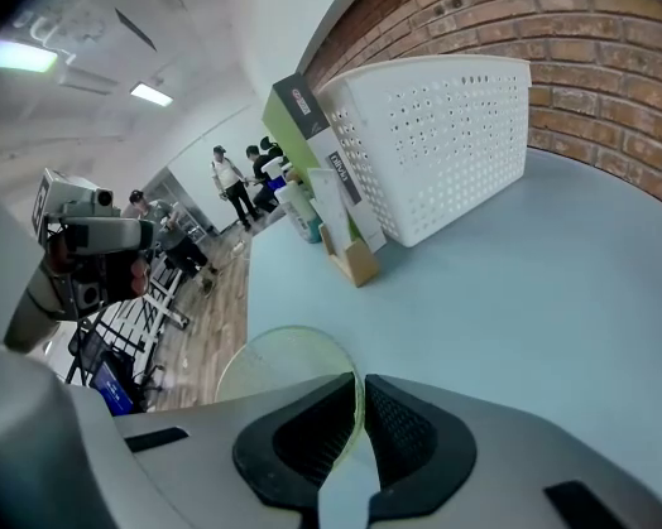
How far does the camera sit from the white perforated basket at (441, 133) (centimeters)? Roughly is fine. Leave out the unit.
17

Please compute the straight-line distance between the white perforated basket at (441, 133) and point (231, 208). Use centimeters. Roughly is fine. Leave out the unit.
488

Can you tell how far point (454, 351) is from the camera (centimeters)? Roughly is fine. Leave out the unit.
14

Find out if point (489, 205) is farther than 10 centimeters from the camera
Yes

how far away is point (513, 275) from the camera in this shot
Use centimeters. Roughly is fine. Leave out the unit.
15

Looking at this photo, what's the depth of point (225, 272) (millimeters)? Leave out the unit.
2673

